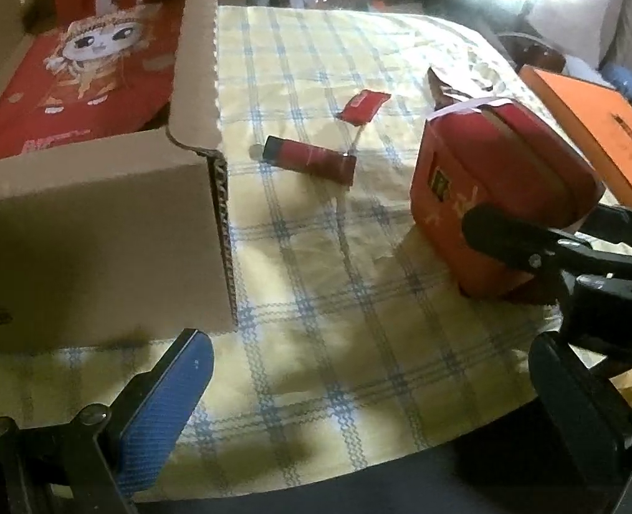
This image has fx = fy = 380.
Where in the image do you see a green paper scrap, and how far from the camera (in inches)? I can't tell, because I don't see any green paper scrap.
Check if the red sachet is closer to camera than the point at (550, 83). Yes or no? Yes
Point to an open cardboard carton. (62, 222)
